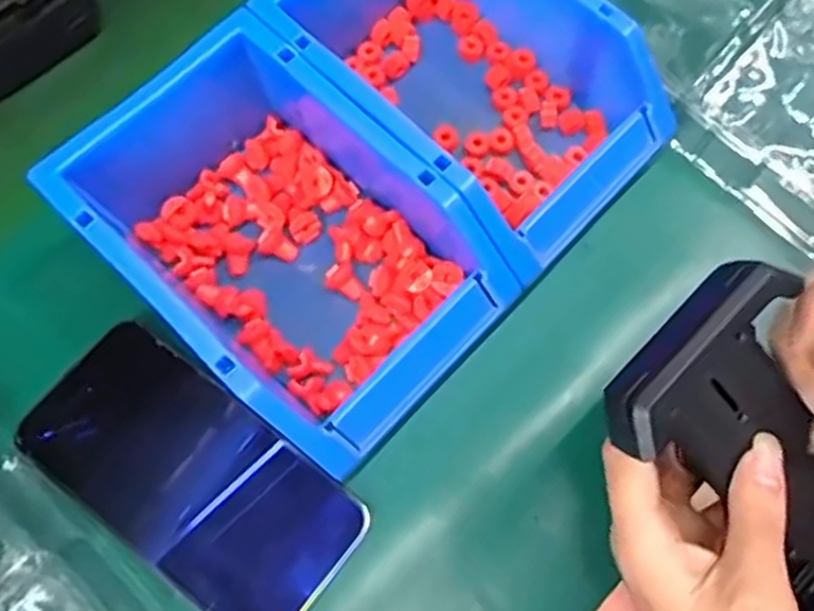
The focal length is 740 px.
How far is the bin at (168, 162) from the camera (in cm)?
35.5
